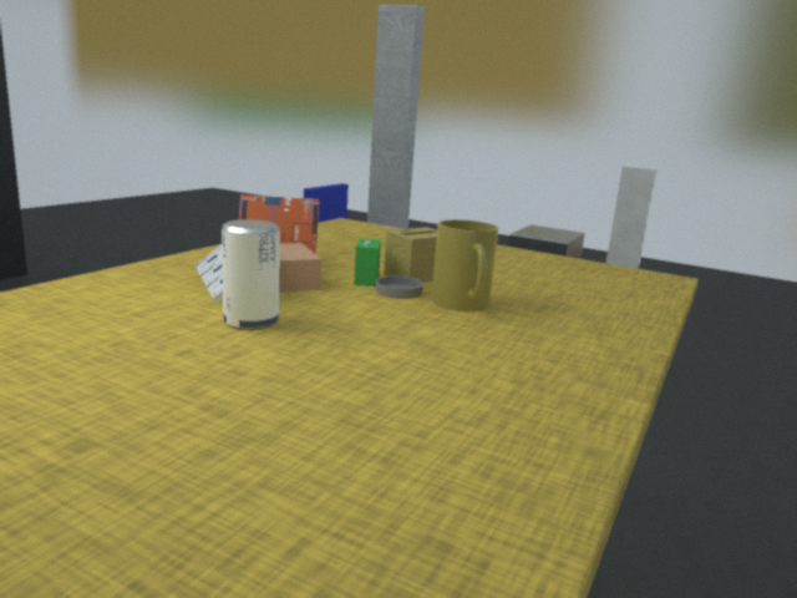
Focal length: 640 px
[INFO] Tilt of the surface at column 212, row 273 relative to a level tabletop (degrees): 38 degrees
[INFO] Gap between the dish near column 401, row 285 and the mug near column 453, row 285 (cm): 2 cm
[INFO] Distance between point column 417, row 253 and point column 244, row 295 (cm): 33 cm
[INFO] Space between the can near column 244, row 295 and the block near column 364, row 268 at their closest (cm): 19 cm
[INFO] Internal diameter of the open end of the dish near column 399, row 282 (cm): 7 cm
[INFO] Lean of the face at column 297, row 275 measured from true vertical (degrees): 0 degrees
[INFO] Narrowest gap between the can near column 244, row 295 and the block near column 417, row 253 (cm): 26 cm
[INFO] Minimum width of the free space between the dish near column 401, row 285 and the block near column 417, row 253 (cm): 1 cm
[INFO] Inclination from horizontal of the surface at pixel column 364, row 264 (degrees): 90 degrees
